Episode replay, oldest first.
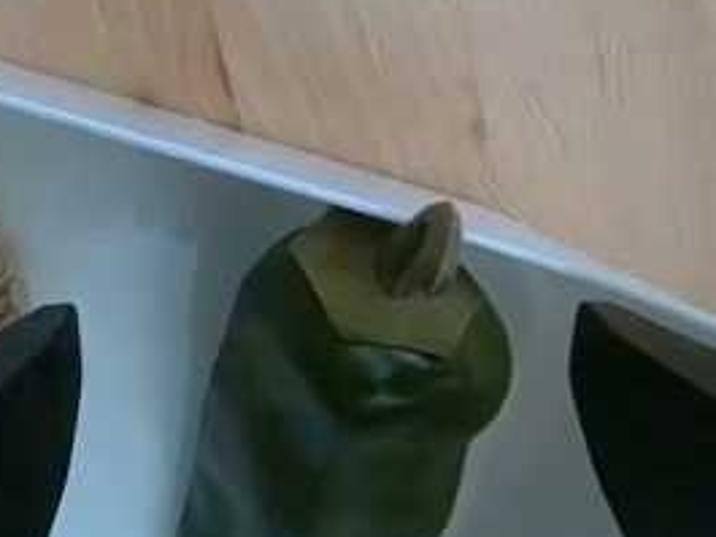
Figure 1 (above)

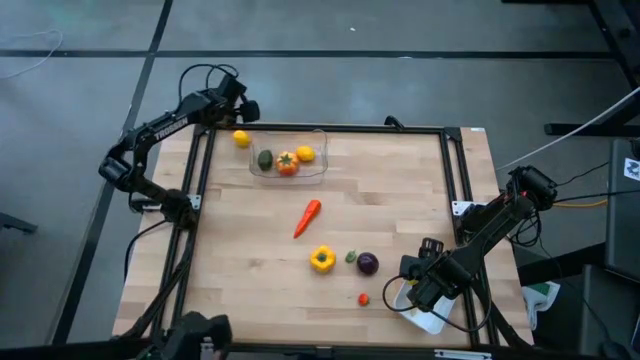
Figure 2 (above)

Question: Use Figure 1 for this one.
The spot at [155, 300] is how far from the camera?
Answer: 0.176 m.

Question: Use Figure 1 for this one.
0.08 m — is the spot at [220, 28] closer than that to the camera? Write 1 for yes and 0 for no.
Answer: 0

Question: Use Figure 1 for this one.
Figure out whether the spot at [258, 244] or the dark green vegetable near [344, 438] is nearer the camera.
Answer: The dark green vegetable near [344, 438].

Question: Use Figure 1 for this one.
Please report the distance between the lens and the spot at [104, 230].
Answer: 0.169 m.

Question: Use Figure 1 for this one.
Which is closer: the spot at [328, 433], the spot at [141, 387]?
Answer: The spot at [328, 433].

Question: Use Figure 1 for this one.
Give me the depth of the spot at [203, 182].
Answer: 0.170 m.

